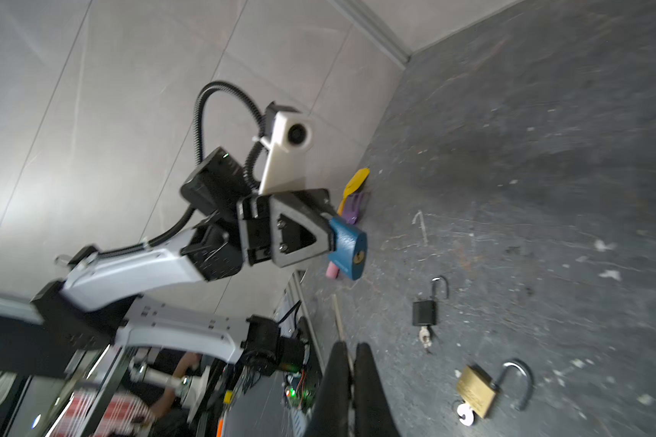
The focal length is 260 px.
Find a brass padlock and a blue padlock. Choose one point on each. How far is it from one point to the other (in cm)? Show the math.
Brass padlock: pixel (478, 390), depth ≈ 25.1 cm
Blue padlock: pixel (348, 258), depth ≈ 19.5 cm
Difference across the image ≈ 18.3 cm
Depth difference = 25.1 - 19.5 = 5.6 cm
Distance = √(difference across the image² + depth difference²) = √(18.3² + 5.6²) = 19.1 cm
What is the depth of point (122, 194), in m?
0.647
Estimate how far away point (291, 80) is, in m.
0.722
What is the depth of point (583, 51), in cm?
30.5
